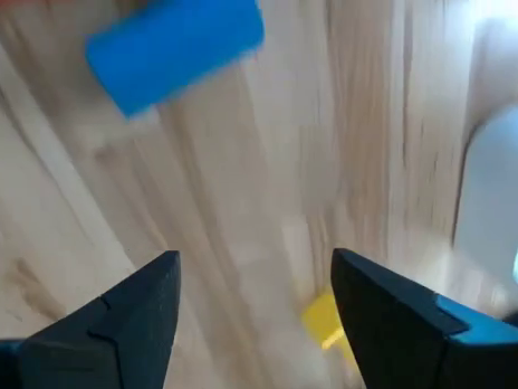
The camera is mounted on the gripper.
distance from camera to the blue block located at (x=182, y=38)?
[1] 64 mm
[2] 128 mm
[2]
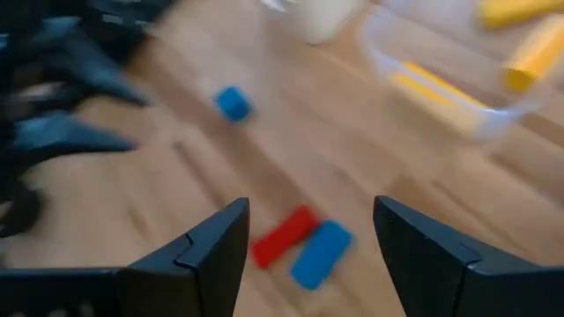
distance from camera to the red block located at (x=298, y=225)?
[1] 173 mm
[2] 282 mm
[2]
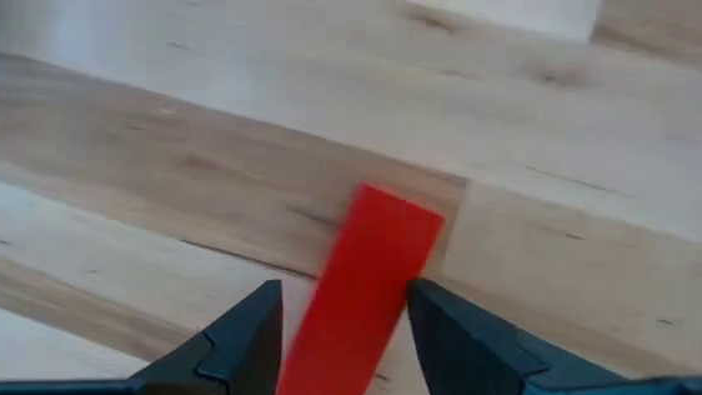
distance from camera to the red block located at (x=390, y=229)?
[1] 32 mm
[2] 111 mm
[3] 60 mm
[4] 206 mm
[2]
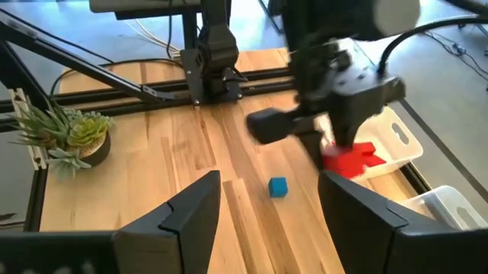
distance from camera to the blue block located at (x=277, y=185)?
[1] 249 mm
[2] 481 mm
[2]
